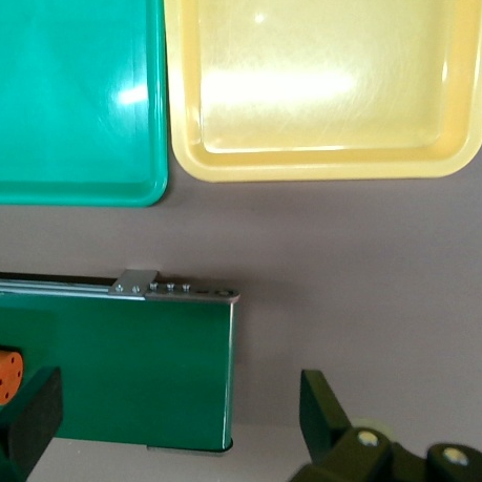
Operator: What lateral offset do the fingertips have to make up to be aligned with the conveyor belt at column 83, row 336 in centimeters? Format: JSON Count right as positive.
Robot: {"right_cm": -10.3}
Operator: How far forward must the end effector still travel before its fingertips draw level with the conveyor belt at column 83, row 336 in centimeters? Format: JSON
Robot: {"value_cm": 19.9}
